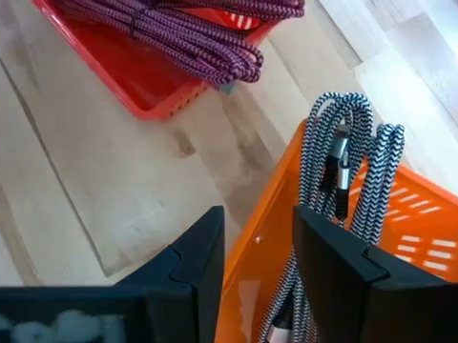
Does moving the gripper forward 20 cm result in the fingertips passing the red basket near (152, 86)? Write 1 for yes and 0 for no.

1

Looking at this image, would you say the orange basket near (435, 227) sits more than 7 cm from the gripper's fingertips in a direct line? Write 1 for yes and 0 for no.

1

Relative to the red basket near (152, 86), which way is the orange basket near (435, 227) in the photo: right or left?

Right

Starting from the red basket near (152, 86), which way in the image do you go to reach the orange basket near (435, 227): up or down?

Down

